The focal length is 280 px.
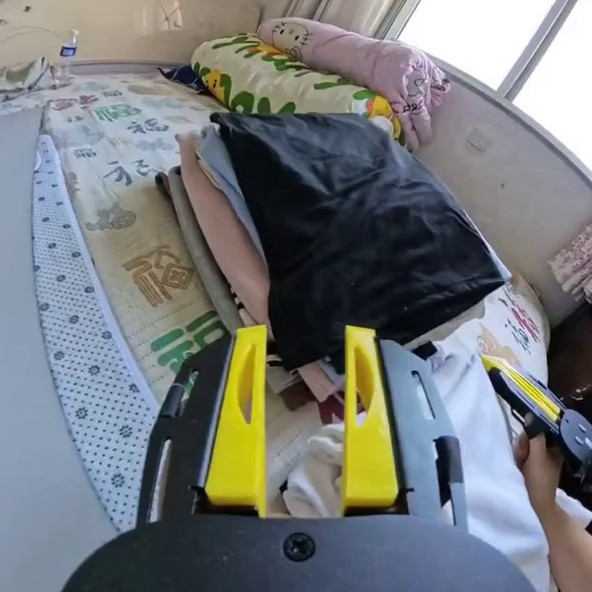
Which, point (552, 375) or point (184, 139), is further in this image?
point (552, 375)

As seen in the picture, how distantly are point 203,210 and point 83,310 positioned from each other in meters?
0.199

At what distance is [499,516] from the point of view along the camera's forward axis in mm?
157

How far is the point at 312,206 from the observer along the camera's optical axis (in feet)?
1.092

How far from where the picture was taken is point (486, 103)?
3.382 ft

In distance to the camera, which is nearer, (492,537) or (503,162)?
(492,537)

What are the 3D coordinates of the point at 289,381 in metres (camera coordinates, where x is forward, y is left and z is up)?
(0.281, 0.007, -0.087)

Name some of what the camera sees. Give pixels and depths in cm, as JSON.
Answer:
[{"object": "white garment", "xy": [474, 435], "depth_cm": 20.4}]

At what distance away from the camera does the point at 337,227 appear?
325mm

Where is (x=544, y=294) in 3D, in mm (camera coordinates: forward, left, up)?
(1095, -1244, 36)

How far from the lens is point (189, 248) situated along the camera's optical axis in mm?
375

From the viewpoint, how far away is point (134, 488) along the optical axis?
180 millimetres

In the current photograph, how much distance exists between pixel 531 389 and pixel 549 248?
121.8 centimetres

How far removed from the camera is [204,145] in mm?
377

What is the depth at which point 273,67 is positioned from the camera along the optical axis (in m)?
0.988

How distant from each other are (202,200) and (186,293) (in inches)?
5.23

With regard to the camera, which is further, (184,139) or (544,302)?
(544,302)

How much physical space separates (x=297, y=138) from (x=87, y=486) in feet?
1.626
